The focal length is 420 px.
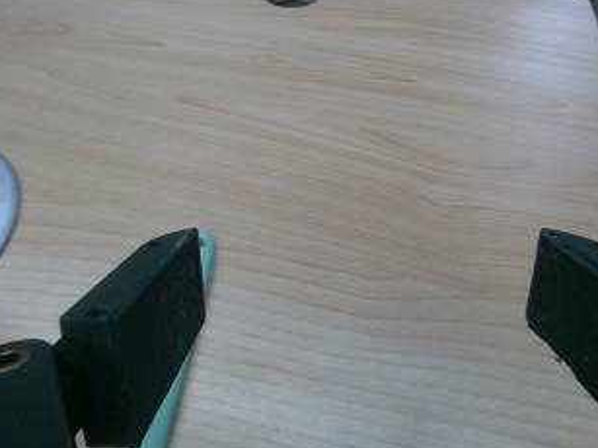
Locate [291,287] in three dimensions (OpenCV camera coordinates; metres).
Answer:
(-0.003, 0.028, 0.187)

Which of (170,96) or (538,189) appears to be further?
(170,96)

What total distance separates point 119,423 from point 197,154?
0.18m

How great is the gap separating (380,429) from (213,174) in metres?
0.15

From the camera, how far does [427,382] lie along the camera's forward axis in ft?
0.52

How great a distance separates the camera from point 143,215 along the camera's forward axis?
0.697 ft

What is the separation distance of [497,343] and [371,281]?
0.190ft

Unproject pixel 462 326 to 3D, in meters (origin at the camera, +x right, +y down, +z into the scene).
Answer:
(0.069, 0.043, 0.173)

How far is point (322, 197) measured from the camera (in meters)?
0.22

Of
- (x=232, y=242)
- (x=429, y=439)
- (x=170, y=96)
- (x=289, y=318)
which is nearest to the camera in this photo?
(x=429, y=439)

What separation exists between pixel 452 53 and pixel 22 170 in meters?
0.28

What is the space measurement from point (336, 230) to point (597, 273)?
0.446 ft

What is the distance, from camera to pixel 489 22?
0.33 meters

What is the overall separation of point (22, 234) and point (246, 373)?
128 millimetres

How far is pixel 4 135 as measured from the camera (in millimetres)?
250

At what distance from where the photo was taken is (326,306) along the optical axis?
0.18m

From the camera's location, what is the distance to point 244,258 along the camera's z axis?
19.6 centimetres

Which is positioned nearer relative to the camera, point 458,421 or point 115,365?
point 115,365

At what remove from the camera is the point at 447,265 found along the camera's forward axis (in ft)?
0.63

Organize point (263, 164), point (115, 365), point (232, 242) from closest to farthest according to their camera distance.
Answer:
point (115, 365) → point (232, 242) → point (263, 164)

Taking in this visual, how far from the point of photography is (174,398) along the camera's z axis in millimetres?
158

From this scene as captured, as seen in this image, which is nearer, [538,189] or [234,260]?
[234,260]

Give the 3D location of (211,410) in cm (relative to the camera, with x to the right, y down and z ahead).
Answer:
(-3.2, 6.8, 15.7)
